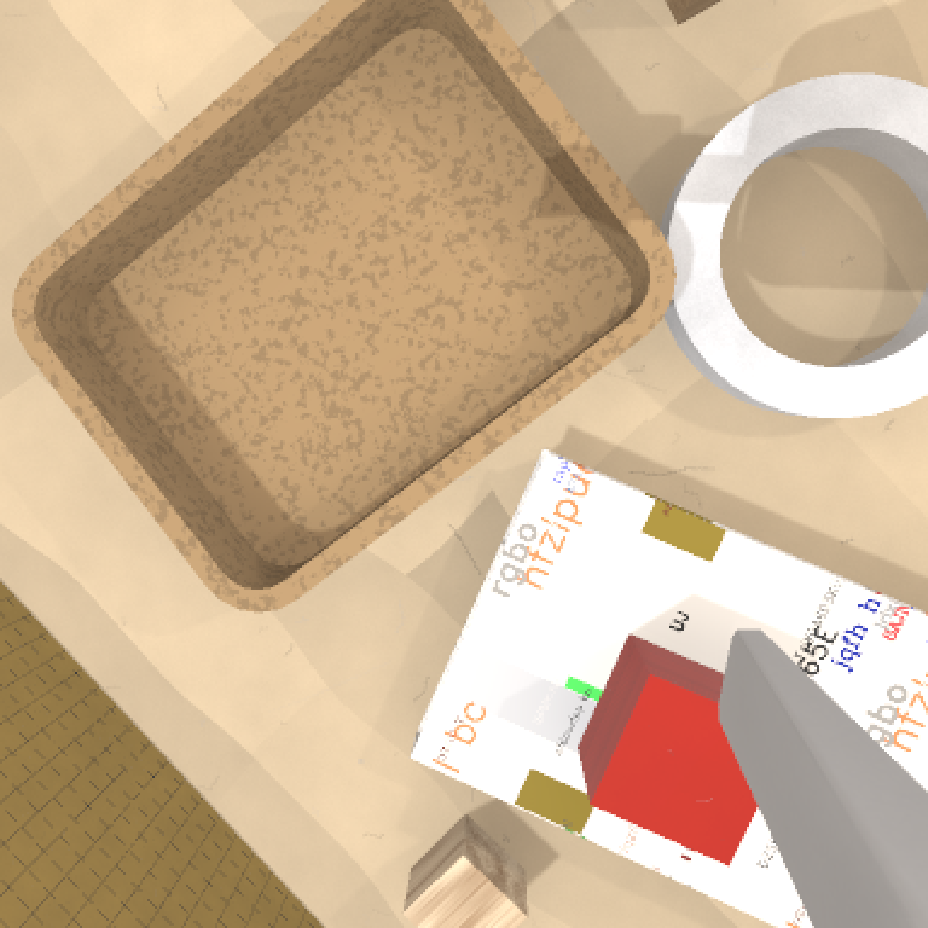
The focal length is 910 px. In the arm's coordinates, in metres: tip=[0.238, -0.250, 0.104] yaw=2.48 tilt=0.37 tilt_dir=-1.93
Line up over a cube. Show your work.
Cube: pixel (467, 883)
Where the gripper would land: (427, 500)
Gap right in the image ≈ 0.014 m
Gap up in the image ≈ -0.136 m
Image right, in the arm's axes = (cos(yaw), sin(yaw)) = (cos(2.48), sin(2.48)) = (-0.789, 0.614)
Image up, in the arm's axes = (-sin(yaw), cos(yaw)) = (-0.614, -0.789)
Move = gap right · image right + gap up · image up = 0.014 · (-0.789, 0.614) + (-0.136) · (-0.614, -0.789) = (0.072, 0.116) m
Goal = tip + move = (0.238, -0.250) + (0.072, 0.116) = (0.310, -0.134) m
Distance to move = √(0.072² + 0.116²) = 0.137 m
Lined up before the move (within 0.02 m)? 0.137 ≥ 0.02, so no
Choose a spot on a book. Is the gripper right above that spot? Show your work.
Book: pixel (687, 605)
Where the gripper would land: (427, 500)
Gap right in the image ≈ 0.087 m
Gap up in the image ≈ -0.037 m
Image right, in the arm's axes = (cos(yaw), sin(yaw)) = (cos(2.48), sin(2.48)) = (-0.789, 0.614)
Image up, in the arm's axes = (-sin(yaw), cos(yaw)) = (-0.614, -0.789)
Move = gap right · image right + gap up · image up = 0.087 · (-0.789, 0.614) + (-0.037) · (-0.614, -0.789) = (-0.046, 0.083) m
Goal = tip + move = (0.238, -0.250) + (-0.046, 0.083) = (0.192, -0.167) m
Distance to move = √((-0.046)² + 0.083²) = 0.095 m
Lined up (within 0.02 m)? 0.095 ≥ 0.02, so no
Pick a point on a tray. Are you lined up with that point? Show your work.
Tray: pixel (341, 291)
Where the gripper would land: (427, 500)
Gap right in the image ≈ -0.035 m
Gap up in the image ≈ 0.071 m
Image right, in the arm's axes = (cos(yaw), sin(yaw)) = (cos(2.48), sin(2.48)) = (-0.789, 0.614)
Image up, in the arm's axes = (-sin(yaw), cos(yaw)) = (-0.614, -0.789)
Move = gap right · image right + gap up · image up = -0.035 · (-0.789, 0.614) + 0.071 · (-0.614, -0.789) = (-0.016, -0.078) m
Goal = tip + move = (0.238, -0.250) + (-0.016, -0.078) = (0.222, -0.328) m
Distance to move = √((-0.016)² + (-0.078)²) = 0.080 m
Lined up (within 0.02 m)? 0.080 ≥ 0.02, so no
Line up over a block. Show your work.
Block: pixel (665, 752)
Where the gripper would land: (427, 500)
Gap right in the image ≈ 0.073 m
Gap up in the image ≈ -0.072 m
Image right, in the arm's axes = (cos(yaw), sin(yaw)) = (cos(2.48), sin(2.48)) = (-0.789, 0.614)
Image up, in the arm's axes = (-sin(yaw), cos(yaw)) = (-0.614, -0.789)
Move = gap right · image right + gap up · image up = 0.073 · (-0.789, 0.614) + (-0.072) · (-0.614, -0.789) = (-0.013, 0.102) m
Goal = tip + move = (0.238, -0.250) + (-0.013, 0.102) = (0.225, -0.148) m
Distance to move = √((-0.013)² + 0.102²) = 0.103 m
Lined up before the move (within 0.02 m)? 0.103 ≥ 0.02, so no
